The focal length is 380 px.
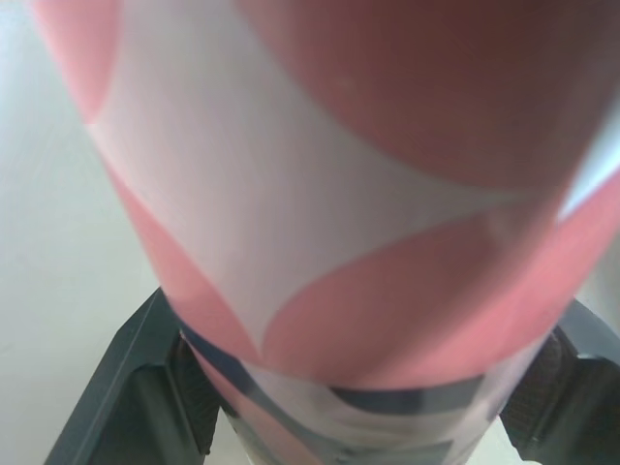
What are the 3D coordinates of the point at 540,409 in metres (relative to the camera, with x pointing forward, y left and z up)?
(0.063, -0.039, -0.030)

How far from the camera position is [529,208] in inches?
1.84

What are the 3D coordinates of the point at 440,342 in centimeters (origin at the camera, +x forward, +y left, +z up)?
(5.2, -1.8, -1.5)

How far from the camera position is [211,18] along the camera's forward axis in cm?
3.9

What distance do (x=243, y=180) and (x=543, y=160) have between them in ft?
0.116

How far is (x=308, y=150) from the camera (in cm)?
4.2

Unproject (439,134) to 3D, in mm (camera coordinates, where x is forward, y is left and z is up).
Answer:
(41, -14, 11)

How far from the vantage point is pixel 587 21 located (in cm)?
3.8

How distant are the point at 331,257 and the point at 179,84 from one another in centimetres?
2.7

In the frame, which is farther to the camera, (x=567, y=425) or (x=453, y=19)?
(x=567, y=425)

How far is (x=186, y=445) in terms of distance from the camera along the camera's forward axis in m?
0.065

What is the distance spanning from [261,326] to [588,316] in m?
0.056

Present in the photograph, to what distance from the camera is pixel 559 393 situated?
2.40 inches

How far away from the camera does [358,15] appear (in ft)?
0.122

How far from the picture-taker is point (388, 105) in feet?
0.132

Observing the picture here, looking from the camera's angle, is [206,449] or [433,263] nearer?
[433,263]

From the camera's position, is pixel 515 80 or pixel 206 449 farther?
pixel 206 449

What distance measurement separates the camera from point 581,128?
0.044 m

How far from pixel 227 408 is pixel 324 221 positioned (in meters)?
0.042
